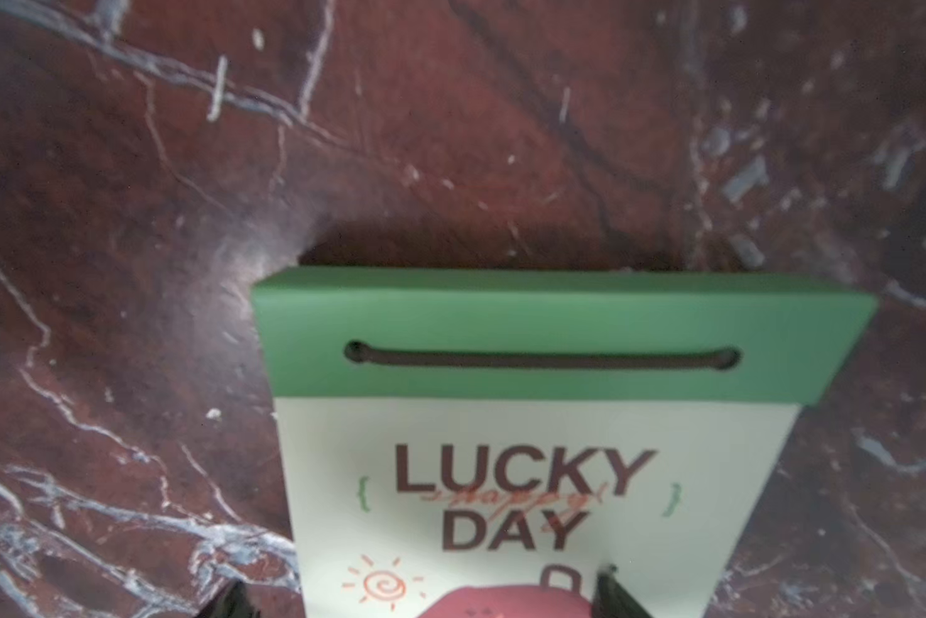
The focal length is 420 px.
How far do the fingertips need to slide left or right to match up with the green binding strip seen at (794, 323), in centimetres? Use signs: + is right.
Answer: 5.6
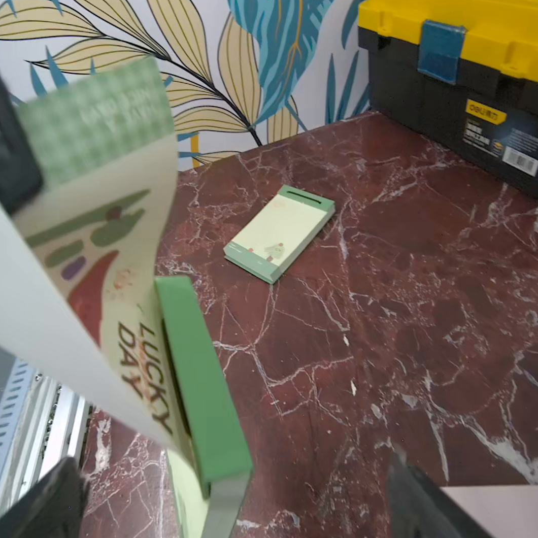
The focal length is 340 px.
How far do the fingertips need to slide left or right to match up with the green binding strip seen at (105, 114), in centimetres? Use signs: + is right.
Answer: -2.7
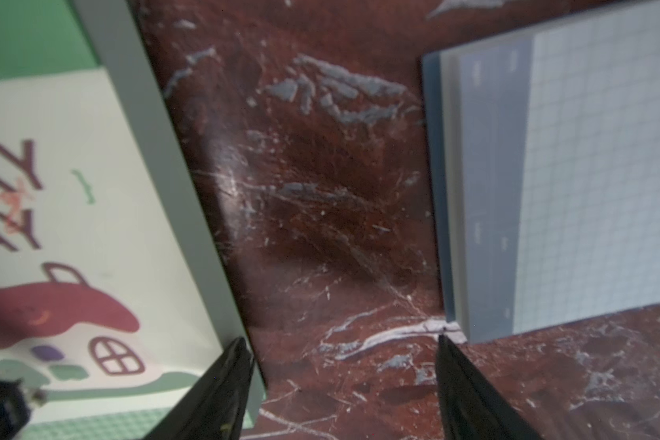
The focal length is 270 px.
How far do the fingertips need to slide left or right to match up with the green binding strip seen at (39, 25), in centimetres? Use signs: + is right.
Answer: -5.3
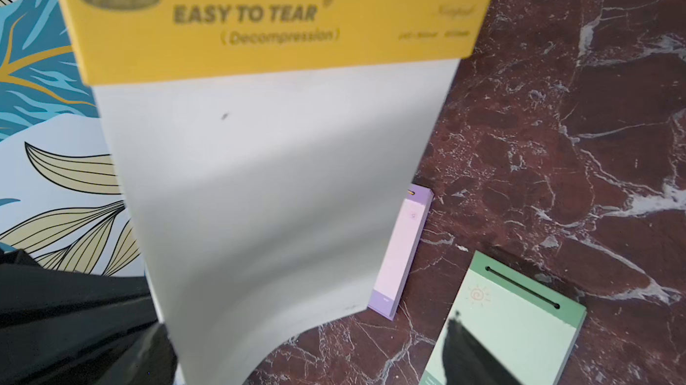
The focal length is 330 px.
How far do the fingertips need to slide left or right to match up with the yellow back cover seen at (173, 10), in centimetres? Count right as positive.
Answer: -2.2
